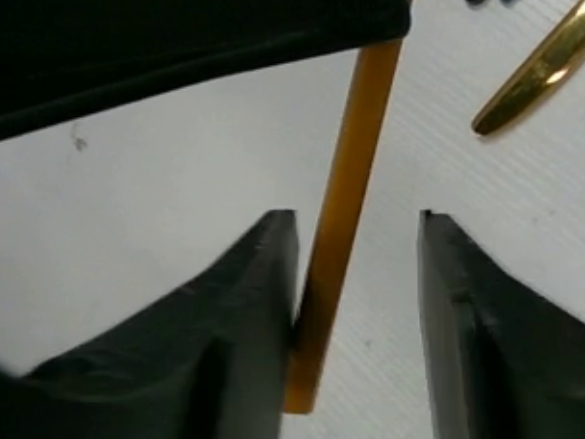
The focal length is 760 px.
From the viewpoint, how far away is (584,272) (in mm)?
300

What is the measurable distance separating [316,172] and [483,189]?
0.080m

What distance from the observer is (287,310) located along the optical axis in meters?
0.128

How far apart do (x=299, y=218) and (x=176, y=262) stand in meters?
0.072

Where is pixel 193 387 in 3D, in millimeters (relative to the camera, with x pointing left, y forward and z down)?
(8, 69, 14)

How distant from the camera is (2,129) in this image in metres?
0.101

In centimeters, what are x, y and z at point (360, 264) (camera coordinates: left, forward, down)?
(-3.1, 34.5, 2.0)

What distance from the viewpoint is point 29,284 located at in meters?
0.436

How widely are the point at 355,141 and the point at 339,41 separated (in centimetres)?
2.0

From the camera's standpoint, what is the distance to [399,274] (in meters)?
0.337

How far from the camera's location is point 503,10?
1.042ft

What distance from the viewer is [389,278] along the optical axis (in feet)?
1.111

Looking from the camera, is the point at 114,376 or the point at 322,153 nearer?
the point at 114,376

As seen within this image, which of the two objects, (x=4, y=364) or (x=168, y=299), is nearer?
(x=168, y=299)

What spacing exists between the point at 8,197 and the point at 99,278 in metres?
0.081

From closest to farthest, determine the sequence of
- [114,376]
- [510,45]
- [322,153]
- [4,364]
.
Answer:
[114,376] → [510,45] → [322,153] → [4,364]

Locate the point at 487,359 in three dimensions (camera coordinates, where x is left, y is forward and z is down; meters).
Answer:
(-0.020, 0.077, 0.014)

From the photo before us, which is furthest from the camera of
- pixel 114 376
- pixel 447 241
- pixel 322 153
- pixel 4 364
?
pixel 4 364

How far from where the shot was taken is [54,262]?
0.429 metres

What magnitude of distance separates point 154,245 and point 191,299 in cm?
30.3

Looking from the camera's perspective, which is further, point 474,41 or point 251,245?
point 474,41

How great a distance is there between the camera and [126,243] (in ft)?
1.334

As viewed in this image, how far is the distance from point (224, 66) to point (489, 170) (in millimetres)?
235
